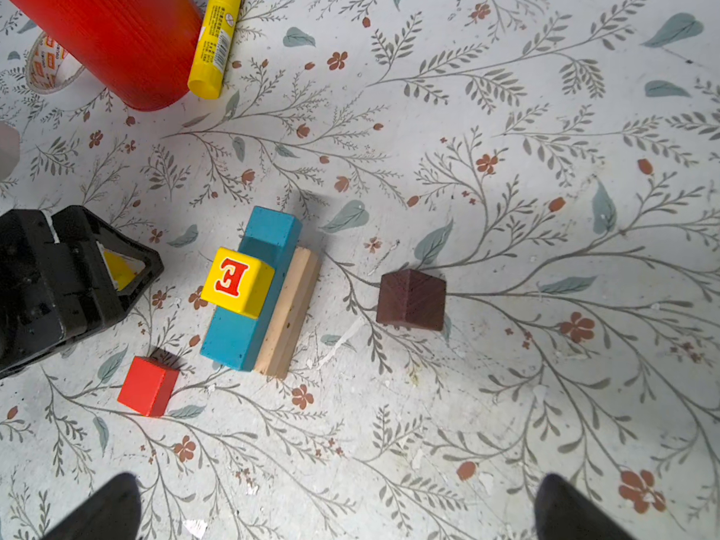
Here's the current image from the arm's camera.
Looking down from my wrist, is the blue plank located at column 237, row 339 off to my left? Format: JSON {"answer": true}
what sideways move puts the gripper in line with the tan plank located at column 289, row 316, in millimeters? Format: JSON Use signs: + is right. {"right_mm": -27}
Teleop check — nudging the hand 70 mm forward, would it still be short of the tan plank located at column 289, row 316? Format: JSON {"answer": true}
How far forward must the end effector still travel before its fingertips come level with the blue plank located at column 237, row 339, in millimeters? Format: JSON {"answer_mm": 124}
